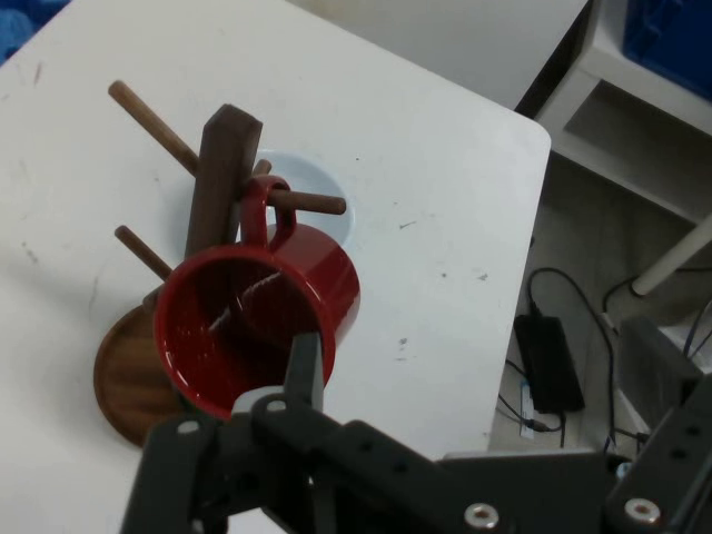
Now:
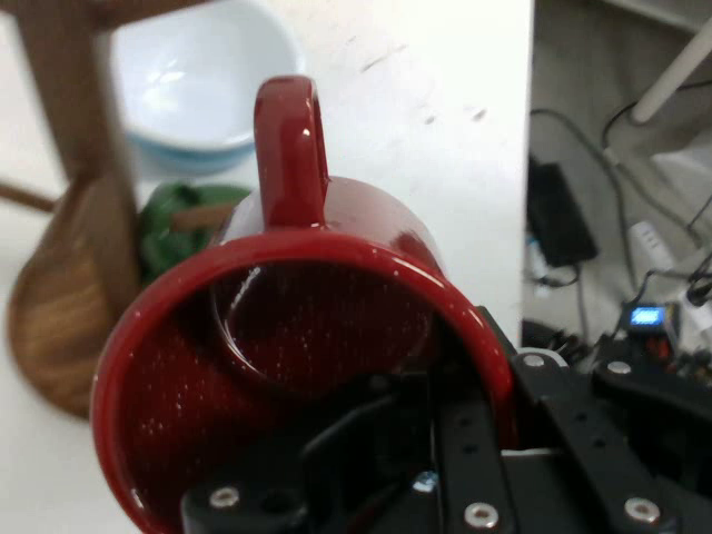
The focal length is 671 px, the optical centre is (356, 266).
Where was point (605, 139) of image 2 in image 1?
[605, 304]
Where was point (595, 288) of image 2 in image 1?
[577, 439]
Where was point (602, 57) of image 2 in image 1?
[612, 232]
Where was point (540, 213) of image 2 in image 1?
[536, 360]
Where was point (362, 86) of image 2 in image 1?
[395, 241]
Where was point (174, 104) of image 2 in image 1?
hidden
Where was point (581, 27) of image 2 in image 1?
[596, 203]
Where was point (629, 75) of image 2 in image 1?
[634, 251]
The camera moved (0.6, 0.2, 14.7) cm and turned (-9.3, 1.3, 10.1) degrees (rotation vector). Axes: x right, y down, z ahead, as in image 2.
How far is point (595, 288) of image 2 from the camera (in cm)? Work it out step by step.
In image 1: (577, 439)
Lens distortion: small
Corrected for the turn = (577, 439) rotated by (9.3, -1.3, -10.1) degrees = (572, 288)
Shift in x = 572 - 595 = -23 px
Pixels from centre = 572 - 356 = 216 px
Depth = (focal length * move right - pixels from centre * move ahead) / shift = (671 * 0.6 - 216 * 14.7) / (-23) = (402.6 - 3175.2) / (-23) = -2772.6 / (-23) = 120.5 cm
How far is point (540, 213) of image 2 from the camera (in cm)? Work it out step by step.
In image 1: (536, 360)
Lens distortion: small
Corrected for the turn = (536, 360) rotated by (9.3, -1.3, -10.1) degrees = (523, 220)
Shift in x = 523 - 540 = -17 px
Pixels from centre = 523 - 356 = 167 px
Depth = (focal length * move right - pixels from centre * move ahead) / shift = (671 * 0.6 - 167 * 14.7) / (-17) = (402.6 - 2454.9) / (-17) = -2052.3 / (-17) = 120.7 cm
